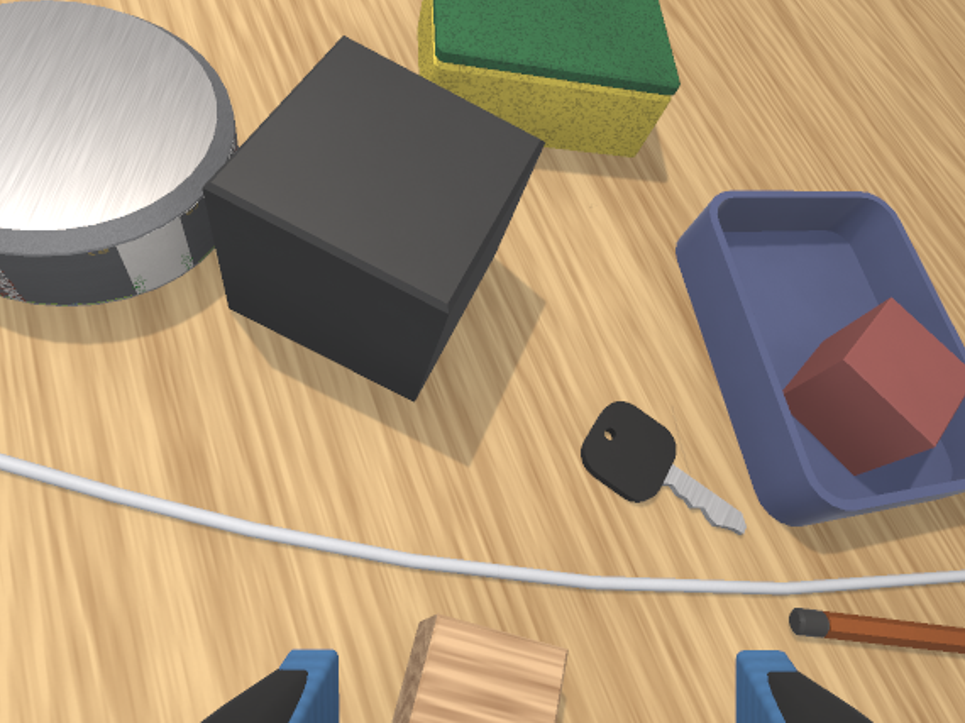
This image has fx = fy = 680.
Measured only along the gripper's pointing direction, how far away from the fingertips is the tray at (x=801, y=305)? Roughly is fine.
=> about 159 millimetres
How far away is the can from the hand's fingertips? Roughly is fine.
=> about 165 millimetres
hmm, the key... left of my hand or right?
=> right
